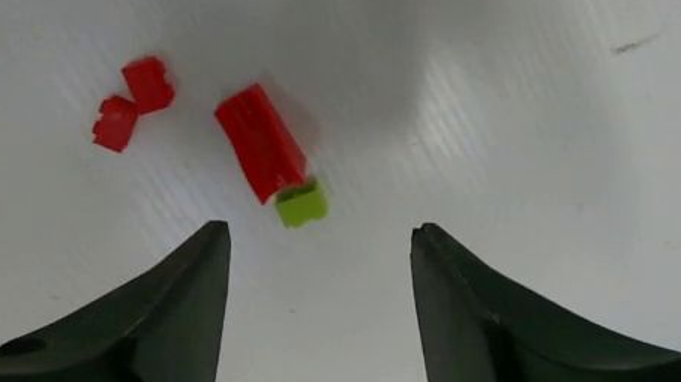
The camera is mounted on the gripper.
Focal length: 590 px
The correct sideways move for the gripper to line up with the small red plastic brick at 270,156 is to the left.
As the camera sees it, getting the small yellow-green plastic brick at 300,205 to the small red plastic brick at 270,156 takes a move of 0.9 centimeters to the left, 1.7 centimeters up and 1.1 centimeters back.
